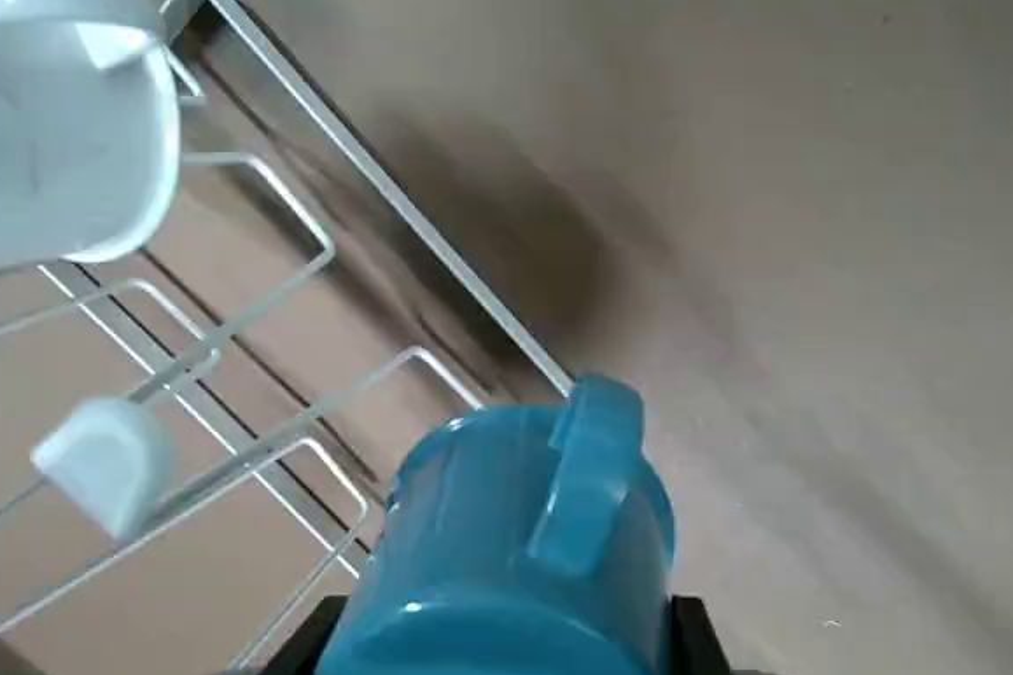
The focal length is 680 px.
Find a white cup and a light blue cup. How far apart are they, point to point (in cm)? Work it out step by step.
White cup: pixel (83, 93), depth: about 12.4 cm
Light blue cup: pixel (490, 674), depth: about 11.1 cm
Difference in the image plane: about 12.7 cm
Depth difference = 12.4 - 11.1 = 1.3 cm
Total distance = sqrt(difference in the image plane^2 + depth difference^2) = sqrt(12.7^2 + 1.3^2) = 12.8 cm
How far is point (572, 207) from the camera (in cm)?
23.9
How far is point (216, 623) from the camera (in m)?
0.333
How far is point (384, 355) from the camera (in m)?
0.269
